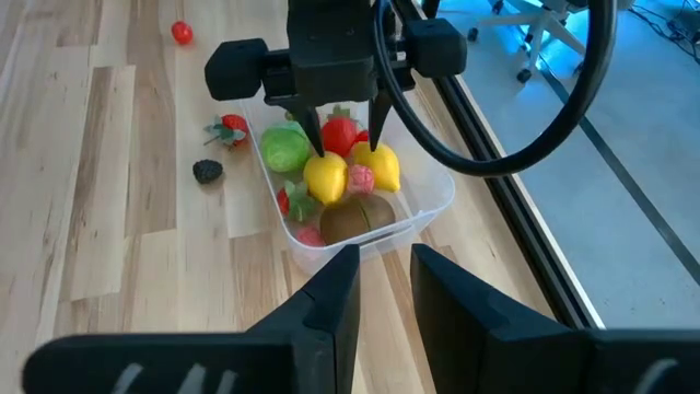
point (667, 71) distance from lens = 2036 millimetres
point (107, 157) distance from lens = 348 millimetres
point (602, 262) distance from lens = 1336 millimetres
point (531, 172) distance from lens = 1522 millimetres
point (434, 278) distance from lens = 81 millimetres
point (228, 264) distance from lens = 309 millimetres
